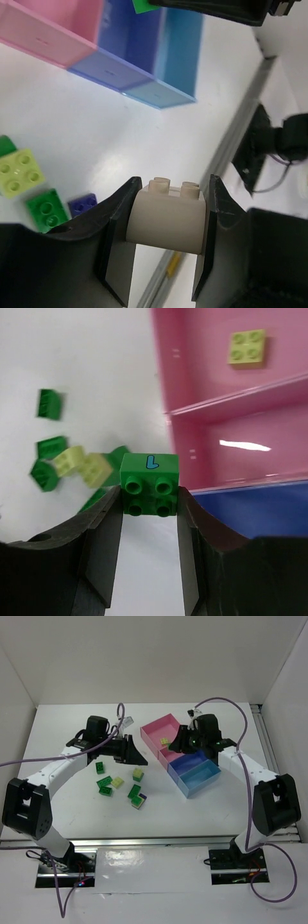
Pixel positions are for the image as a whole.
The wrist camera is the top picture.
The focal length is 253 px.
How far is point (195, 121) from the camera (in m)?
0.45
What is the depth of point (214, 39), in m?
0.50
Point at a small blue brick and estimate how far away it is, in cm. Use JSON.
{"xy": [82, 204], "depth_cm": 29.1}
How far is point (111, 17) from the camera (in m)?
0.33
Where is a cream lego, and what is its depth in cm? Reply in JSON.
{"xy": [168, 218], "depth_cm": 10.6}
